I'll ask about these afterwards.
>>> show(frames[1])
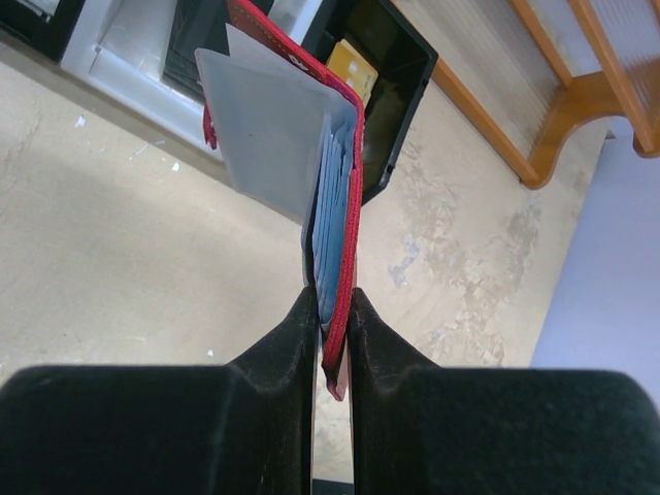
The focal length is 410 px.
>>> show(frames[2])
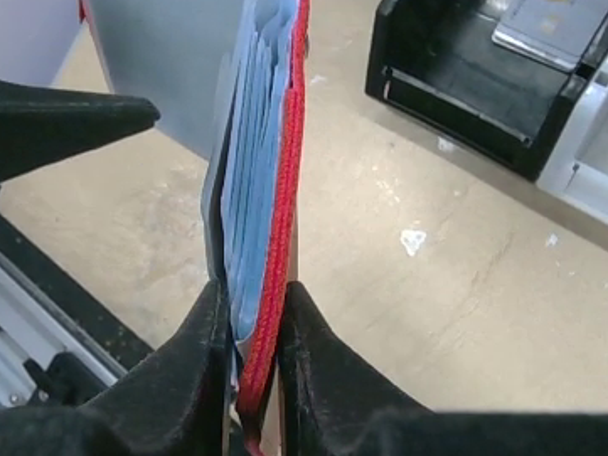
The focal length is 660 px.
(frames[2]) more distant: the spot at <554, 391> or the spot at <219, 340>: the spot at <554, 391>
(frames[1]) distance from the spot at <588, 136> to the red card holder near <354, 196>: 75.1 cm
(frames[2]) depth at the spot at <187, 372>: 9.3 cm
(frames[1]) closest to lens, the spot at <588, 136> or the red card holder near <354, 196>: the red card holder near <354, 196>
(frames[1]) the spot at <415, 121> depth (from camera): 46.9 cm
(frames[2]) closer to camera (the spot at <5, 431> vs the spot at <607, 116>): the spot at <5, 431>
